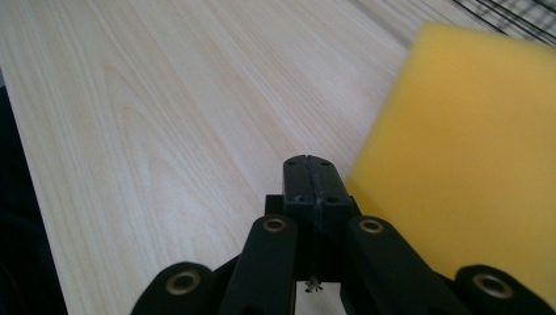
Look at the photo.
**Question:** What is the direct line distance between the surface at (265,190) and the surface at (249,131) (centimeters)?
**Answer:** 3.4 cm or so.

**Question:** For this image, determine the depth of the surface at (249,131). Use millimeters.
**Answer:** 153 mm, roughly.

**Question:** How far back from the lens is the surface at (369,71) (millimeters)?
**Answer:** The surface at (369,71) sits about 151 mm away.

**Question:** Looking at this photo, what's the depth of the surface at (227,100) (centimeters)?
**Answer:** The surface at (227,100) sits about 16.3 cm away.

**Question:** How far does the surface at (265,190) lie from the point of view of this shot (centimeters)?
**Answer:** 13.9 cm or so.

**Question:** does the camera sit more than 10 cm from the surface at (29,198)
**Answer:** Yep.

